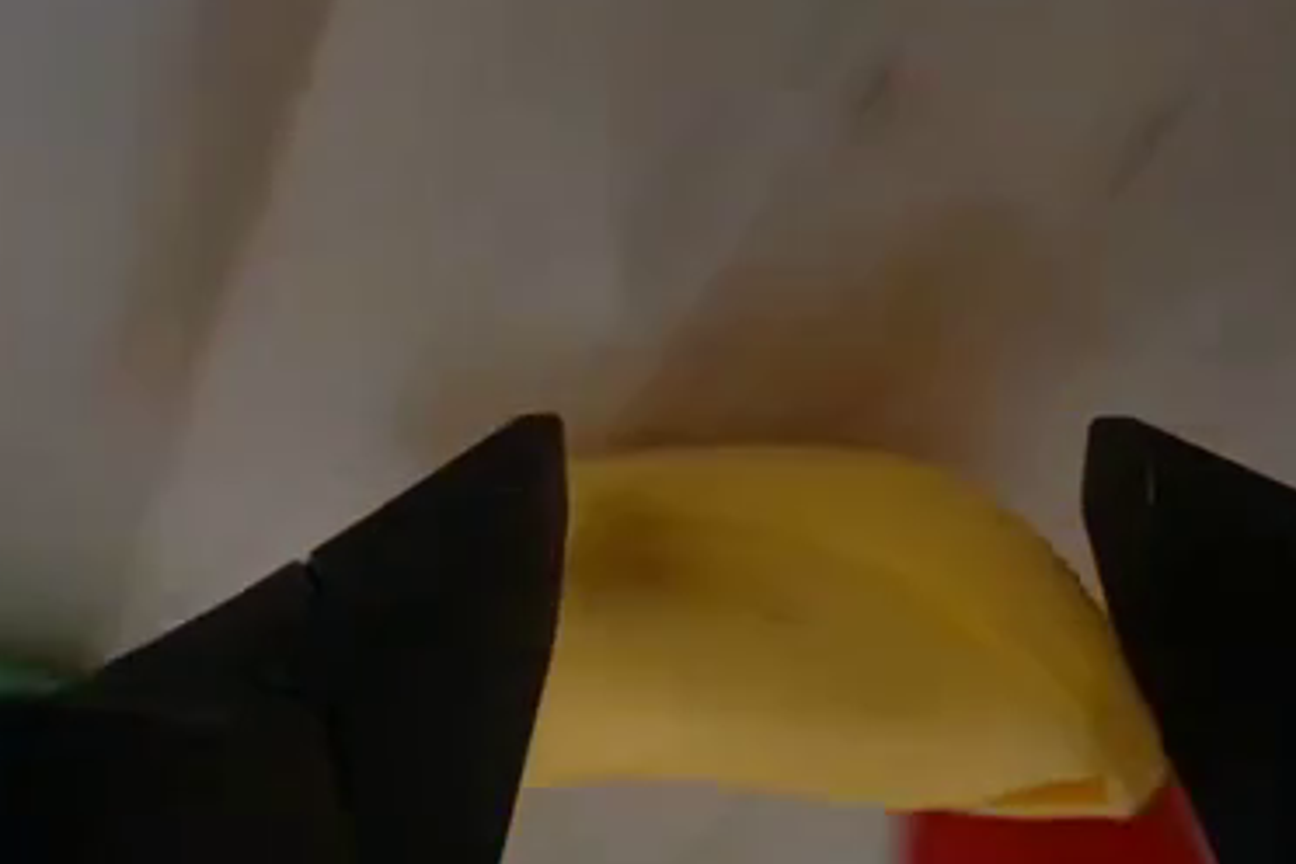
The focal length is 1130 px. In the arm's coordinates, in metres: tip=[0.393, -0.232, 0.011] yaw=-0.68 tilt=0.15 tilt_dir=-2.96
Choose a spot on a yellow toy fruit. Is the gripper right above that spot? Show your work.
Yellow toy fruit: pixel (823, 639)
Spot straight below the gripper: (831, 453)
Error right in the picture ≈ 0.000 m
Error up in the picture ≈ -0.011 m
Picture right, in the arm's axes = (cos(yaw), sin(yaw)) = (cos(-0.68), sin(-0.68)) = (0.778, -0.629)
Picture up, in the arm's axes = (-sin(yaw), cos(yaw)) = (0.629, 0.778)
Move = error right × picture right + error up × picture up = 0.000 × (0.778, -0.629) + (-0.011) × (0.629, 0.778) = (-0.007, -0.009) m
Goal = tip + move = (0.393, -0.232) + (-0.007, -0.009) = (0.386, -0.241) m
Distance to move = √((-0.007)² + (-0.009)²) = 0.011 m
Lined up (within 0.02 m)? 0.011 < 0.02, so yes
